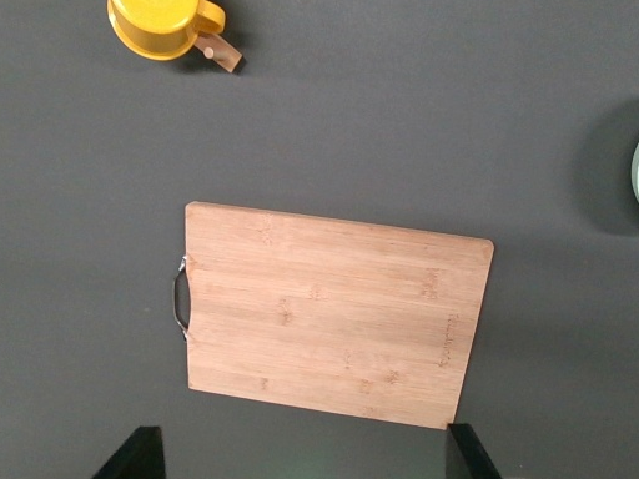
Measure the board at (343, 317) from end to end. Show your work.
True size ~ 32.6 cm
Edge pixels: (190, 296), (473, 335)
Apparent size = sqrt((473 - 190)**2 + (335 - 296)**2) = 286 px
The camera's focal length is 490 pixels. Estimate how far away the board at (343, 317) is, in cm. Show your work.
Distance = focal length * true size / apparent size = 490 * 32.6 / 286 = 55.9 cm
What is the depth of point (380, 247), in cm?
51.5
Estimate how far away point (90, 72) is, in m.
0.499
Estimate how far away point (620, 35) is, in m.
0.434
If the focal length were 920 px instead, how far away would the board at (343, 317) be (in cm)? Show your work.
Distance = focal length * true size / apparent size = 920 * 32.6 / 286 = 104.9 cm
